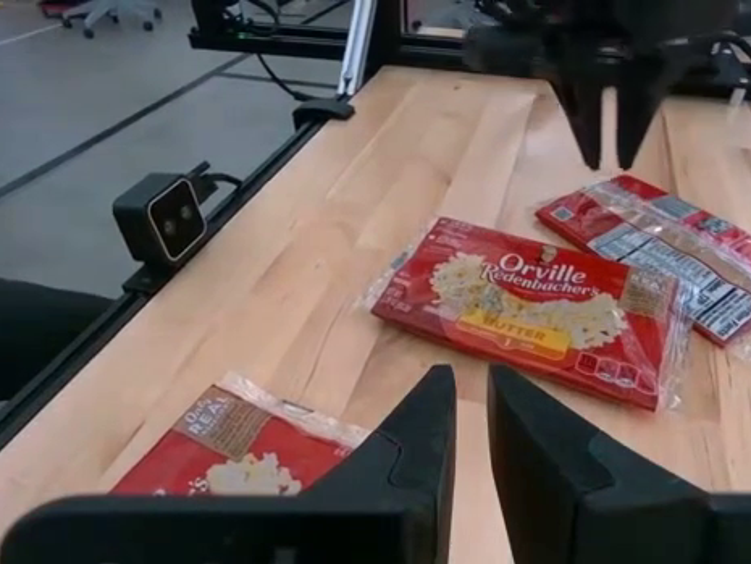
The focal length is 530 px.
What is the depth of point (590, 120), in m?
0.331
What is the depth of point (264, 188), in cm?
43.1
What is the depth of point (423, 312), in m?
0.306
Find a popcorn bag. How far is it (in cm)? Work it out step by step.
Pixel: (556, 312)
Edge pixels: (392, 269), (683, 349)
Apparent span = sqrt((683 - 392)^2 + (349 - 269)^2) = 302 px
Real span: about 18.0 cm
Depth = focal length * real span / apparent span = 530 * 18.0 / 302 = 31.6 cm
